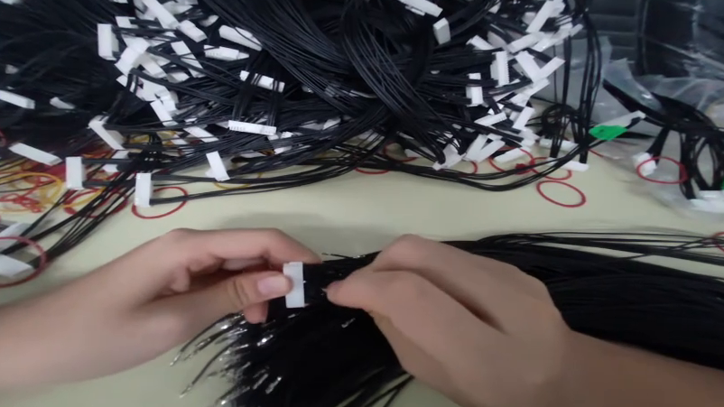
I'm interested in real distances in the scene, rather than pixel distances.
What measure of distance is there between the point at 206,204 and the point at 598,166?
338 millimetres

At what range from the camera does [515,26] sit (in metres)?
0.222

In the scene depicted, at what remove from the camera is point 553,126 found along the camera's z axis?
30.5 centimetres

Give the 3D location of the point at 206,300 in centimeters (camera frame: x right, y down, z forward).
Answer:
(-6.3, 5.2, 11.2)

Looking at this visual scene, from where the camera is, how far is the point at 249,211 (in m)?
0.192

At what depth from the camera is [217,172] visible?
19.0 cm

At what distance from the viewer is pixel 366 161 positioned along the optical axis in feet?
0.740

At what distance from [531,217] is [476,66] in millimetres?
163

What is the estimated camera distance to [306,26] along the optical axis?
0.640 feet

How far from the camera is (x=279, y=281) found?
12.3 cm

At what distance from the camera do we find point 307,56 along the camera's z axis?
0.651ft

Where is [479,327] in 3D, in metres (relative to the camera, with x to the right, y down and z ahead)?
(0.031, 0.045, 0.083)

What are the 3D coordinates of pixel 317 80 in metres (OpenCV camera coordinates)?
(-0.034, -0.122, 0.204)

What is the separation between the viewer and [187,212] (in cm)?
18.7
